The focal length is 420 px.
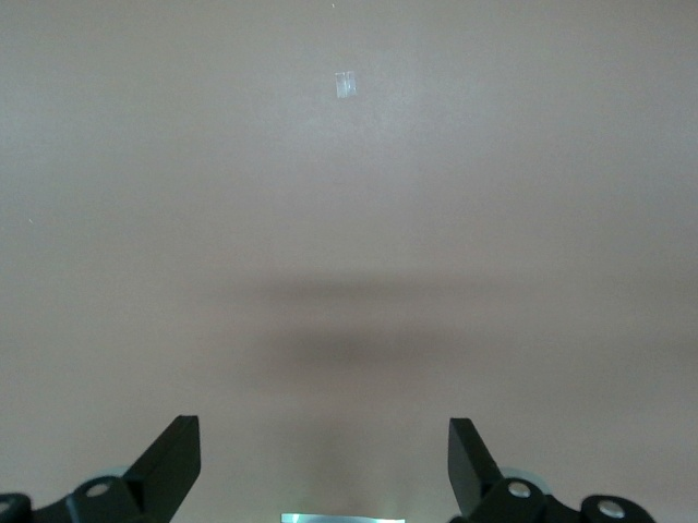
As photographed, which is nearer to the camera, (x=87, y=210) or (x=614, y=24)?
(x=614, y=24)

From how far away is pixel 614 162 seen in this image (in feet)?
1.772

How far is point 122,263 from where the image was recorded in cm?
59.9

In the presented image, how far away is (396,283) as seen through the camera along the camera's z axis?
0.587 meters

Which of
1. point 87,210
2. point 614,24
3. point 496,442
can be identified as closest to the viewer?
point 614,24

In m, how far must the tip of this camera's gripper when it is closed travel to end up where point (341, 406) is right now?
0.490

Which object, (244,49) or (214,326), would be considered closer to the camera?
(244,49)

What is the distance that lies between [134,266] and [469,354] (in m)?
0.494

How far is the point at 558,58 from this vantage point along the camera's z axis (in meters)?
0.517

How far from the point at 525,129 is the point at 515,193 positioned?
0.081 meters

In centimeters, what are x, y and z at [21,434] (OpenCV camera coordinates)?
(-52.6, 26.7, 66.6)

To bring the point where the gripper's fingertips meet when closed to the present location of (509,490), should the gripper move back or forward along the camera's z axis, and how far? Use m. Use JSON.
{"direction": "back", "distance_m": 0.060}

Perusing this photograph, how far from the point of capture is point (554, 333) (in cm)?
59.2

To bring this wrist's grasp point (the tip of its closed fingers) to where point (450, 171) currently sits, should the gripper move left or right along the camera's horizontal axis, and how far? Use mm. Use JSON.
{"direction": "right", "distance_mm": 139}

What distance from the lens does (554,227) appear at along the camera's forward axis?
0.561 m

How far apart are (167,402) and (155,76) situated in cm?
46.6

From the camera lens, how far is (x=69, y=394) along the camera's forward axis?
647mm

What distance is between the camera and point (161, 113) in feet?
1.812

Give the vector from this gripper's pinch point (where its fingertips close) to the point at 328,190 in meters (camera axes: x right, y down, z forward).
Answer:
(-0.021, -0.164, 0.399)

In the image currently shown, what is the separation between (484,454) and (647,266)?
1.885ft

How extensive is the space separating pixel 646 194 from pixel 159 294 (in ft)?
2.221

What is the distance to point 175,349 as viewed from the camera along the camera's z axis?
0.623m

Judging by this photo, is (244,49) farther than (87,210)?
No

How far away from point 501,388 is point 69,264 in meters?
0.649

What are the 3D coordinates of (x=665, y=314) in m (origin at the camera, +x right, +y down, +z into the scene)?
(0.433, 0.067, 0.579)

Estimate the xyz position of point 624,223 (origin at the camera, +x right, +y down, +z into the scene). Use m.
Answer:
(0.361, -0.056, 0.556)

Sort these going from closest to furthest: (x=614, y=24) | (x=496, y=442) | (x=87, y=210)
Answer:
(x=614, y=24)
(x=87, y=210)
(x=496, y=442)
